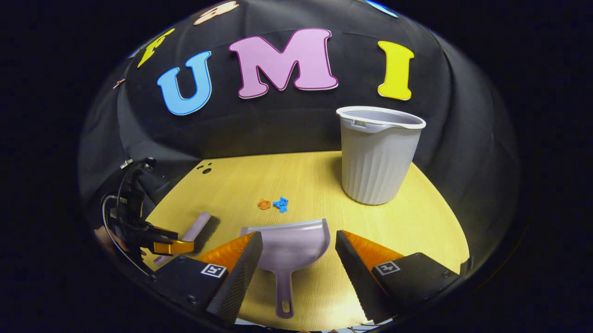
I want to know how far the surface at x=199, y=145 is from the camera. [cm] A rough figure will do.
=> 67 cm, roughly.
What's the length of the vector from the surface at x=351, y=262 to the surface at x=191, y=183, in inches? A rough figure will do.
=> That's roughly 29 in.
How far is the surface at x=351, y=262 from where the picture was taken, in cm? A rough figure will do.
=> It's about 9 cm away.
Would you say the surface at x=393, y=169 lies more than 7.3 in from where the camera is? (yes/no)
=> yes
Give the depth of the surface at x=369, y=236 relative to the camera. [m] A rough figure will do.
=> The depth is 0.29 m.
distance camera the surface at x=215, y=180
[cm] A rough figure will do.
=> The depth is 58 cm.
